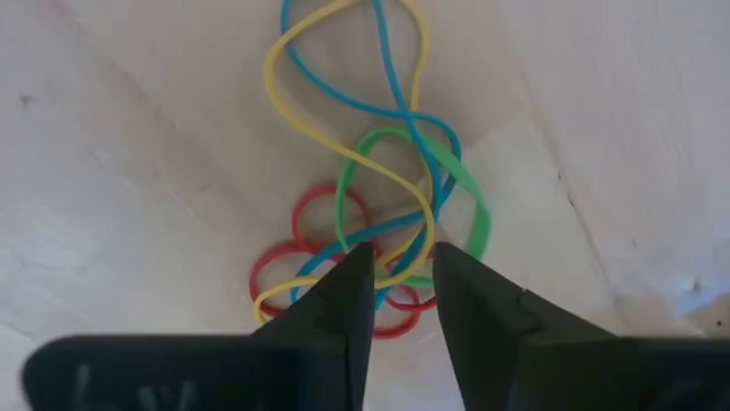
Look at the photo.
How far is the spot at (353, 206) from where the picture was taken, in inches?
4.9 in
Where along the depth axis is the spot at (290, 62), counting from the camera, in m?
0.103 m
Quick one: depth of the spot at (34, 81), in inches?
3.8 in
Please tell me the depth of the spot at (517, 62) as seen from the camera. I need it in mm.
113 mm
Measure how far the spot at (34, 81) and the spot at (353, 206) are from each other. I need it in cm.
9.3 cm
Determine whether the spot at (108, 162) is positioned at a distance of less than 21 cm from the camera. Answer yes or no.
yes
